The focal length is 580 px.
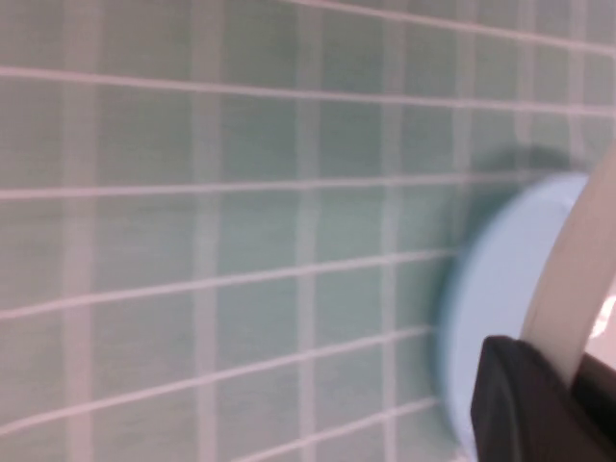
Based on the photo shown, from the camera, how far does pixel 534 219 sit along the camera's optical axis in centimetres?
33.6

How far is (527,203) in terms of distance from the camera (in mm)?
335

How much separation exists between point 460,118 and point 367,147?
0.06 m

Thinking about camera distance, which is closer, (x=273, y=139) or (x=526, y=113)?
(x=273, y=139)

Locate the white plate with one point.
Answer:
(577, 279)

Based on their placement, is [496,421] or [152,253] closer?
[496,421]

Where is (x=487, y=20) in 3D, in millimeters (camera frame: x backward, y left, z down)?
(-326, -103, -121)

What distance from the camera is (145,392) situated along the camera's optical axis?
0.800ft

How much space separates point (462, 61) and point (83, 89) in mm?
199

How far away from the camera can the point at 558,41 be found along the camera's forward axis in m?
0.35

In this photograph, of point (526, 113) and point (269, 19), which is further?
point (526, 113)

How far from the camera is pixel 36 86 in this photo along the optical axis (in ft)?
0.72

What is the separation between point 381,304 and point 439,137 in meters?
0.10

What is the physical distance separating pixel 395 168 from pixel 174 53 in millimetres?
122

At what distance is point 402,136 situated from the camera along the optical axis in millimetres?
303

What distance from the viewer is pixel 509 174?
0.33 m

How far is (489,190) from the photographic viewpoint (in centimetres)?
32.8

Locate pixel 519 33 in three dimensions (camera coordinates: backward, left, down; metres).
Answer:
(-0.337, -0.125, -0.118)

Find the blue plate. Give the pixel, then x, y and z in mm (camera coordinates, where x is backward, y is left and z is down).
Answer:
[491,307], at (-321, -104, 38)
